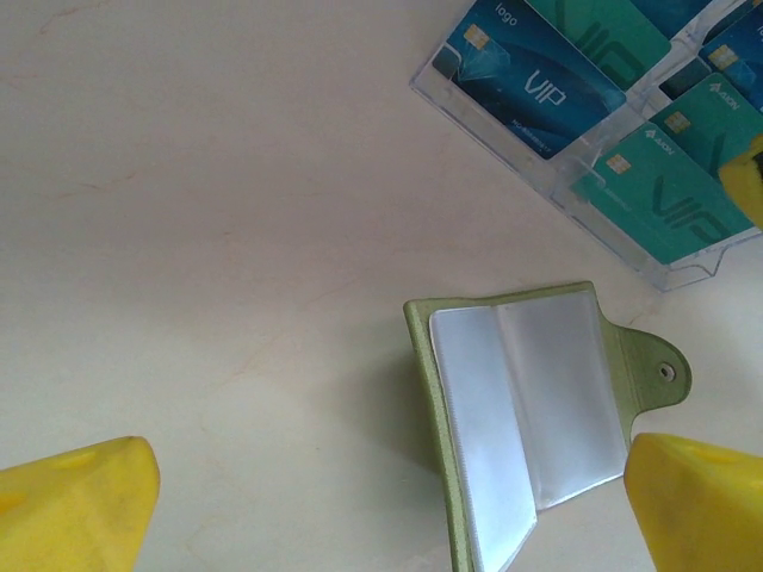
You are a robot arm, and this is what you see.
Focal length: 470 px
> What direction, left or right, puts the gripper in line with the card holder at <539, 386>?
Right, that's it.
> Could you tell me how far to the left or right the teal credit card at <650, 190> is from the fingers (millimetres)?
Just about 147 mm right.
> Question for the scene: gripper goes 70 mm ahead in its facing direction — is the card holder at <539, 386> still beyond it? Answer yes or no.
yes
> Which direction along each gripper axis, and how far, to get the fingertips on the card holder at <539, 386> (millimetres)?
Shift 76 mm right, 75 mm down and 120 mm forward.
